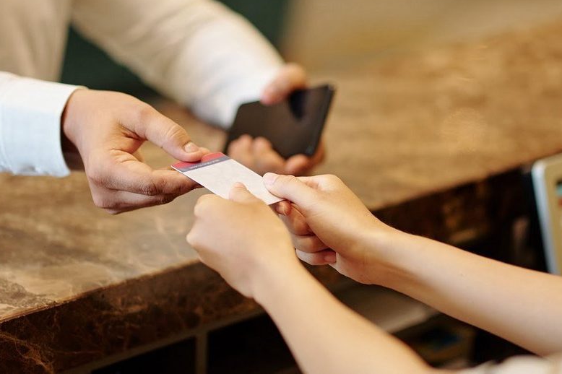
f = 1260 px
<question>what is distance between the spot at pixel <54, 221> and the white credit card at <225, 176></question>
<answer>Roughly 23 centimetres.</answer>
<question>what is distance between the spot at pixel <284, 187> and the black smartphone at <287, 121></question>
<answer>Roughly 32 centimetres.</answer>
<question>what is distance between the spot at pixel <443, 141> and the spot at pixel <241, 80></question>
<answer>Roughly 26 centimetres.</answer>
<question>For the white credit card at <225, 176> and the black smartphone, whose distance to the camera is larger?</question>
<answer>The black smartphone.</answer>
